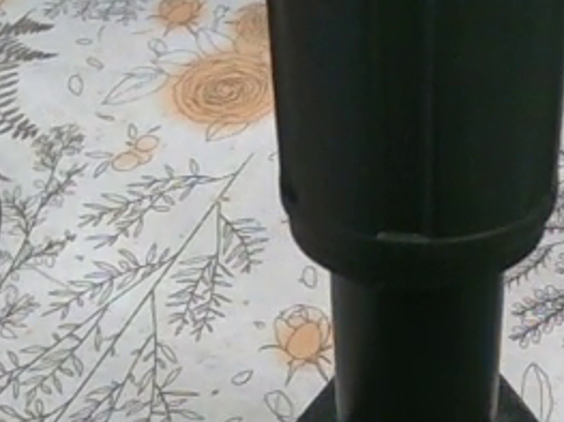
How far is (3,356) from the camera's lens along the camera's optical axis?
0.279 meters

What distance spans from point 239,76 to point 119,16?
0.066 meters

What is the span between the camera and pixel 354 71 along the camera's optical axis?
6.9cm

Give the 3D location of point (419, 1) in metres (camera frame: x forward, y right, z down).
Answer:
(0.064, 0.010, -0.015)

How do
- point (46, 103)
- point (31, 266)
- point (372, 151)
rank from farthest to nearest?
point (46, 103), point (31, 266), point (372, 151)

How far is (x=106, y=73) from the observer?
14.33 inches

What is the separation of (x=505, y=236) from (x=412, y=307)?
10mm

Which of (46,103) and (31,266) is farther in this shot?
(46,103)

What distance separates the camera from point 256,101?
34.3cm

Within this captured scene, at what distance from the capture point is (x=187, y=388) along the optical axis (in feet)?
0.860

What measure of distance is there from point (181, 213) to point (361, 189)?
0.785 feet

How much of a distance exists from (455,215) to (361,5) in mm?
18

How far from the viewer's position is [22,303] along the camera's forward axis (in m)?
0.293

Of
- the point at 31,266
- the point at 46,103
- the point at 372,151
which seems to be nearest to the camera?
the point at 372,151

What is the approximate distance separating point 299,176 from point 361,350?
0.060 ft

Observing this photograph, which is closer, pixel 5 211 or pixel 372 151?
pixel 372 151

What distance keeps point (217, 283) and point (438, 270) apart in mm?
214

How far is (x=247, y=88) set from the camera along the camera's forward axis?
1.145ft

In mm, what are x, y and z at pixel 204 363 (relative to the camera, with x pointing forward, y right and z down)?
(267, -21, 44)

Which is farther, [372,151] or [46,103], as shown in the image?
[46,103]

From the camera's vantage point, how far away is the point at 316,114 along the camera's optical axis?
0.073m

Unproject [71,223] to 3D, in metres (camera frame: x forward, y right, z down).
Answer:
(0.313, -0.066, 0.005)

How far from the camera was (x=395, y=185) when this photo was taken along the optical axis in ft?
0.236
